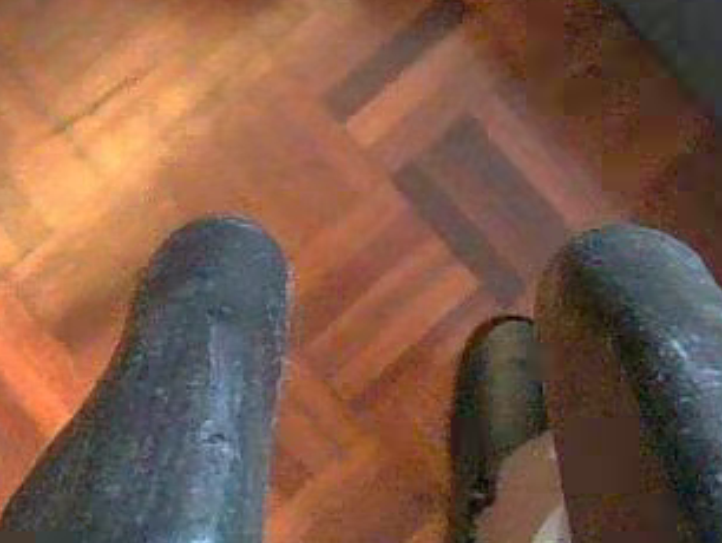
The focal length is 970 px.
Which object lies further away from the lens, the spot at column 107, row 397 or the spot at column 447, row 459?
the spot at column 447, row 459

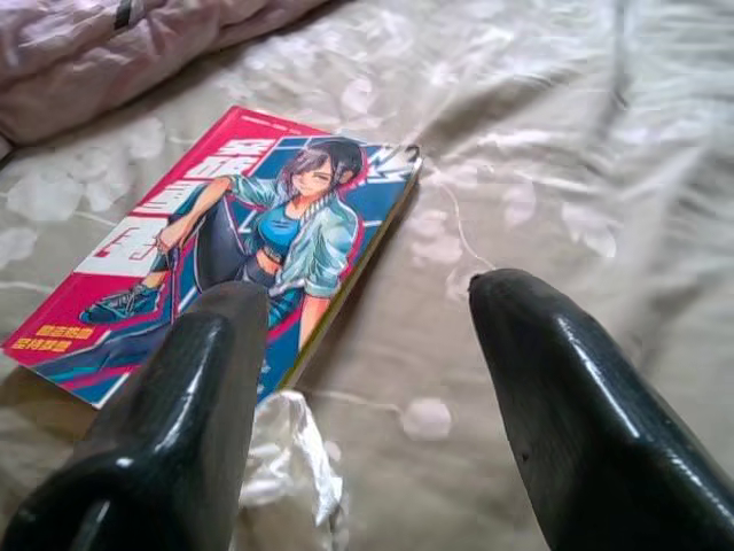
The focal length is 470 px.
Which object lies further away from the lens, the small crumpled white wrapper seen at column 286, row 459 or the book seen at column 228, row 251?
the book

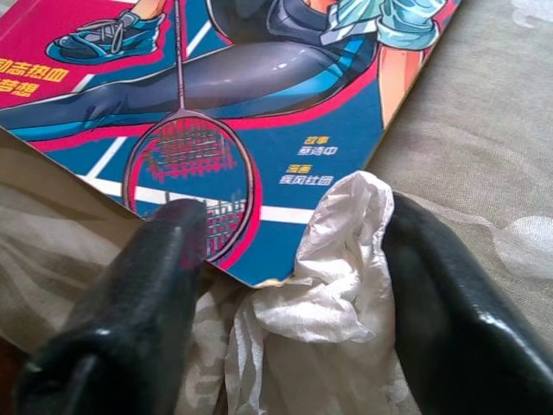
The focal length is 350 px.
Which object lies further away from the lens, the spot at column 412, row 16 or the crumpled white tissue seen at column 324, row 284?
the spot at column 412, row 16

